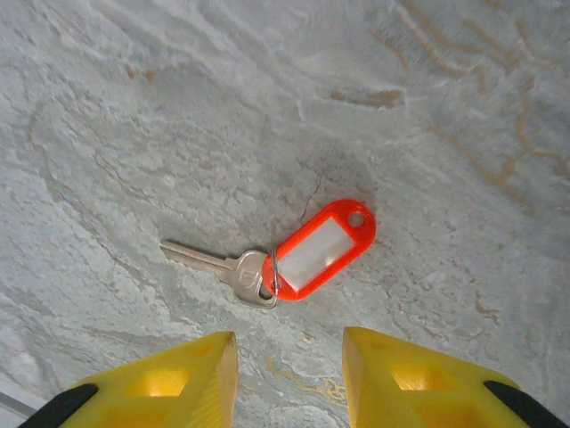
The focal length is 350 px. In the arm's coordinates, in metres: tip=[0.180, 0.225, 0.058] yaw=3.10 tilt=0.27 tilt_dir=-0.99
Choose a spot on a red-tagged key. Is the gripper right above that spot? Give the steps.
Red-tagged key: at (339, 234)
Spot straight below the gripper: (306, 280)
Gap right in the image ~ 0.012 m
Gap up in the image ~ 0.020 m
Image right, in the arm's axes = (cos(yaw), sin(yaw)) = (cos(3.10), sin(3.10)) = (-0.999, 0.042)
Image up, in the arm's axes = (-sin(yaw), cos(yaw)) = (-0.042, -0.999)
Move = gap right * image right + gap up * image up = 0.012 * (-0.999, 0.042) + 0.020 * (-0.042, -0.999) = (-0.013, -0.019) m
Goal = tip + move = (0.180, 0.225) + (-0.013, -0.019) = (0.167, 0.206) m
Distance to move = sqrt((-0.013)**2 + (-0.019)**2) = 0.023 m
Lined up (within 0.02 m)? 0.023 >= 0.02, so no
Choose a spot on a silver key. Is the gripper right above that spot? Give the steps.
Silver key: at (240, 272)
Spot straight below the gripper: (306, 280)
Gap right in the image ~ -0.026 m
Gap up in the image ~ 0.002 m
Image right, in the arm's axes = (cos(yaw), sin(yaw)) = (cos(3.10), sin(3.10)) = (-0.999, 0.042)
Image up, in the arm's axes = (-sin(yaw), cos(yaw)) = (-0.042, -0.999)
Move = gap right * image right + gap up * image up = -0.026 * (-0.999, 0.042) + 0.002 * (-0.042, -0.999) = (0.026, -0.003) m
Goal = tip + move = (0.180, 0.225) + (0.026, -0.003) = (0.206, 0.222) m
Distance to move = sqrt(0.026**2 + (-0.003)**2) = 0.026 m
Lined up (within 0.02 m)? 0.026 >= 0.02, so no
